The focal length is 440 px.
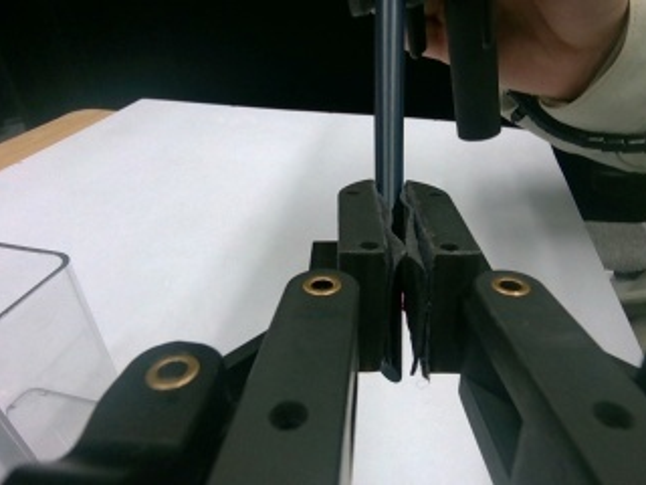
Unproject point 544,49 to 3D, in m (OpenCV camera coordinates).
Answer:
(0.123, -0.107, 0.233)

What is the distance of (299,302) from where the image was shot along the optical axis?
73 millimetres

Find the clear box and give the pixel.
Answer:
[1,342]

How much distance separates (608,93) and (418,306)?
0.769ft

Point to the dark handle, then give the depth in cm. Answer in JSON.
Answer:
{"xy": [388, 100], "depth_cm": 10.7}

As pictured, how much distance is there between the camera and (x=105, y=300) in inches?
10.61

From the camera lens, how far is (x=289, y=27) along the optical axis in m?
0.80

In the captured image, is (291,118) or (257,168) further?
(291,118)

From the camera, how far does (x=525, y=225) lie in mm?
325

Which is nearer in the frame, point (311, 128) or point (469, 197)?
point (469, 197)

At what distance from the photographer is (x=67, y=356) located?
0.16 meters

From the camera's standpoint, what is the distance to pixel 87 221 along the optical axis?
34.6cm

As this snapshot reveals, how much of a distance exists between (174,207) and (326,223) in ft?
0.41

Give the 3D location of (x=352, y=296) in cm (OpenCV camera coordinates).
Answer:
(0.5, 0.9, 7.4)

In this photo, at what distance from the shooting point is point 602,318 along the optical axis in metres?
0.24

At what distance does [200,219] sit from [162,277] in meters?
0.07

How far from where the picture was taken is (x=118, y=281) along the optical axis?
11.16 inches

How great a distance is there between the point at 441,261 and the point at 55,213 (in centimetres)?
36.0

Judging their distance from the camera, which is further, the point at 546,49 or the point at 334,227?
the point at 334,227
